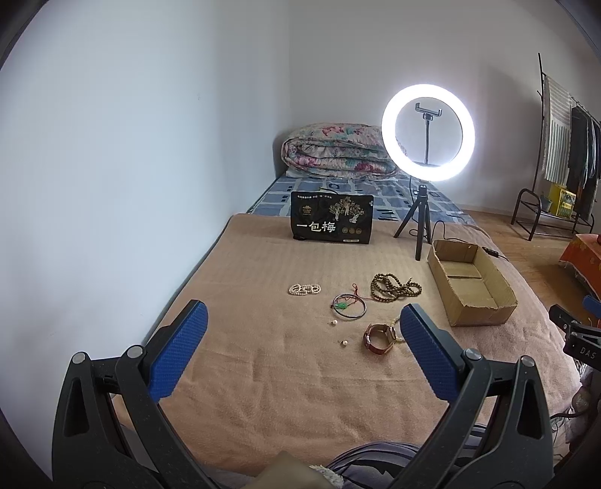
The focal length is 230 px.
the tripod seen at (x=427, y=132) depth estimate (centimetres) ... 49.2
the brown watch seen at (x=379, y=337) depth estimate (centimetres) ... 38.1
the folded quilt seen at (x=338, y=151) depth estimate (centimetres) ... 128.1
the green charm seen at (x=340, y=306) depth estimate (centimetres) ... 45.8
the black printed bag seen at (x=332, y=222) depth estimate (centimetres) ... 66.3
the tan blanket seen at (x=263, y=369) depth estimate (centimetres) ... 33.5
